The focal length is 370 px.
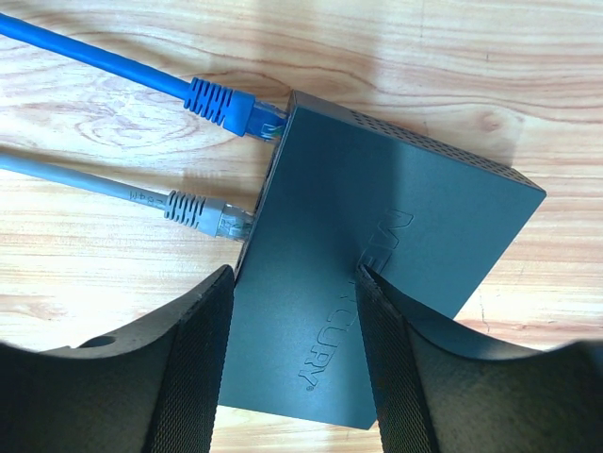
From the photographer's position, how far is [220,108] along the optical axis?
0.403 feet

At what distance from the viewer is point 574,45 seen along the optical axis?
0.130 meters

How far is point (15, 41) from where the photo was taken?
123mm

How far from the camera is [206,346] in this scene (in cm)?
10.2

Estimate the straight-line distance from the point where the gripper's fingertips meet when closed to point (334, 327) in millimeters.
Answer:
35

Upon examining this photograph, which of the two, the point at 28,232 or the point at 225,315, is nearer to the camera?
the point at 225,315

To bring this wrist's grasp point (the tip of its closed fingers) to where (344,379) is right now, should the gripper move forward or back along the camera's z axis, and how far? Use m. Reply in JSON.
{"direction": "forward", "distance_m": 0.034}

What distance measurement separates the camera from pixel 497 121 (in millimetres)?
144

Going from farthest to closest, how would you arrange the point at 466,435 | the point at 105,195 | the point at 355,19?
the point at 105,195
the point at 355,19
the point at 466,435

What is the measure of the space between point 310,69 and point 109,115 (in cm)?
7.7

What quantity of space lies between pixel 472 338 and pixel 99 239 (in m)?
0.156

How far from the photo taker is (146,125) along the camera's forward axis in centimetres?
13.9

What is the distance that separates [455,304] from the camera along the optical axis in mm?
160

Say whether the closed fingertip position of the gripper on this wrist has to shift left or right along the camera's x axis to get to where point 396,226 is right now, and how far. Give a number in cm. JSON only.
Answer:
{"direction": "right", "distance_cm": 3.8}

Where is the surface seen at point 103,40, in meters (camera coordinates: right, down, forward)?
(-0.066, -0.063, 0.123)

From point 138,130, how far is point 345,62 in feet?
0.270

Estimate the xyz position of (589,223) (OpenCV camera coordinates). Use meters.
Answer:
(0.139, -0.001, 0.171)

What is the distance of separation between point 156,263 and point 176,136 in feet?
0.211

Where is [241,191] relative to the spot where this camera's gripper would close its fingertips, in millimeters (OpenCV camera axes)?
(-23, -35, 6)

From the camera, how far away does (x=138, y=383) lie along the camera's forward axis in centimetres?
6.0

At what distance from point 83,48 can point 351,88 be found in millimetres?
91

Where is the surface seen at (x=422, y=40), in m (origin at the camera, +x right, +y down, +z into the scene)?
(0.044, -0.065, 0.128)

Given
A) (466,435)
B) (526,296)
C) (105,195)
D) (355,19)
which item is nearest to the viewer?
(466,435)

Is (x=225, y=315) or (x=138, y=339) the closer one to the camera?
(x=138, y=339)

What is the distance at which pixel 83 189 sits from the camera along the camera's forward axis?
0.147 meters

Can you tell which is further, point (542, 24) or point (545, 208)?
point (545, 208)

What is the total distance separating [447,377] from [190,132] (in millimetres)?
121
